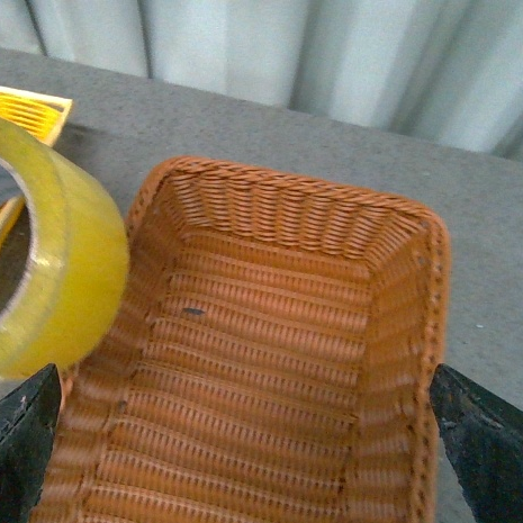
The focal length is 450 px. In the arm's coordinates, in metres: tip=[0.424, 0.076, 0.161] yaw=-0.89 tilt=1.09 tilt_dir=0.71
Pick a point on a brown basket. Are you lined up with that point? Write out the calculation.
Brown basket: at (249, 404)
Going straight down, the gripper lands at: (227, 498)
Error right in the picture ≈ 0.017 m
Error up in the picture ≈ 0.064 m
Picture right, in the arm's axes = (cos(yaw), sin(yaw)) = (cos(-0.89), sin(-0.89)) = (0.629, -0.777)
Picture up, in the arm's axes = (-sin(yaw), cos(yaw)) = (0.777, 0.629)
Move = error right × picture right + error up × picture up = 0.017 × (0.629, -0.777) + 0.064 × (0.777, 0.629) = (0.060, 0.027) m
New position = tip + move = (0.424, 0.076) + (0.060, 0.027) = (0.484, 0.103) m
Distance to move = √(0.060² + 0.027²) = 0.066 m
Lined up (within 0.02 m)? 0.066 ≥ 0.02, so no
